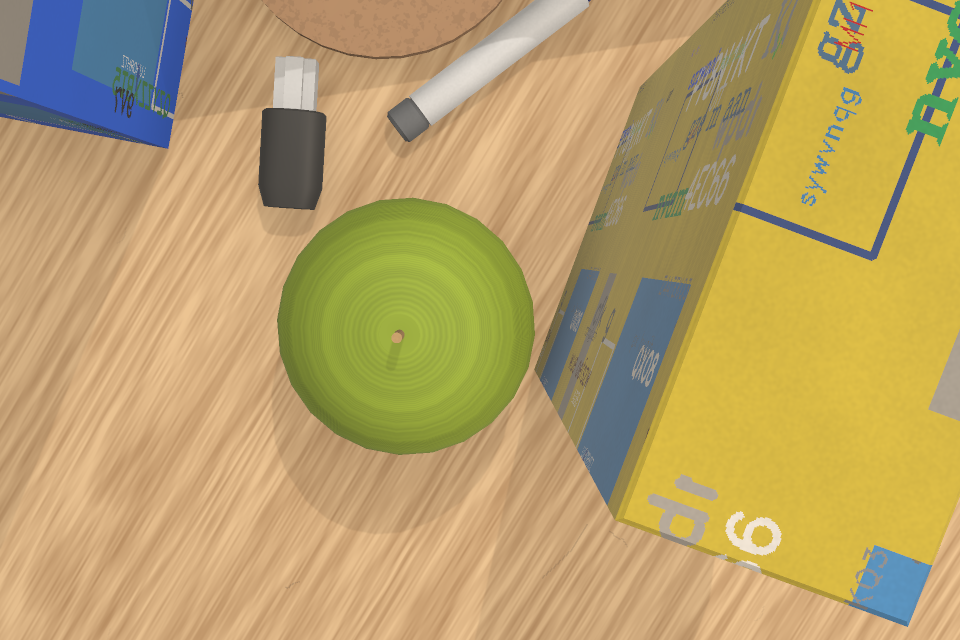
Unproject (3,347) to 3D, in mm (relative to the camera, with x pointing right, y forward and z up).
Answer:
(-143, 334, -8)

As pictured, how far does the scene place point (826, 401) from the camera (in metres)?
0.144

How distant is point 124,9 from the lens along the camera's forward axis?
0.272 meters

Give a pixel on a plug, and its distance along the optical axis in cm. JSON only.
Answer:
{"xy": [292, 138], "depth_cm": 31.7}

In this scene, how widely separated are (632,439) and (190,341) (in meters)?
0.211

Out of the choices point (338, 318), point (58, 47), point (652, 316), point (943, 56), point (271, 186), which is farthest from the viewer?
point (271, 186)

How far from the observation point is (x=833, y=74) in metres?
0.142

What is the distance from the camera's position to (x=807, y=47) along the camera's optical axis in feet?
0.465

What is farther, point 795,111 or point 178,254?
point 178,254

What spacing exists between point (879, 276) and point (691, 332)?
2.5 centimetres

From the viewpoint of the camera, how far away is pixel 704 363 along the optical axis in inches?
5.67

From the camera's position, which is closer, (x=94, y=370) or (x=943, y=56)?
(x=943, y=56)

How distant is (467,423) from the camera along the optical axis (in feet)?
0.939

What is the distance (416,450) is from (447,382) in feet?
0.087

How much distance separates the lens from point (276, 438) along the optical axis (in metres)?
0.337

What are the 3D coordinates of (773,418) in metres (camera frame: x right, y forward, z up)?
(0.038, 0.144, -0.013)

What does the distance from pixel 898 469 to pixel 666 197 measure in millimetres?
74

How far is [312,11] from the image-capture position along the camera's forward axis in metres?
0.325
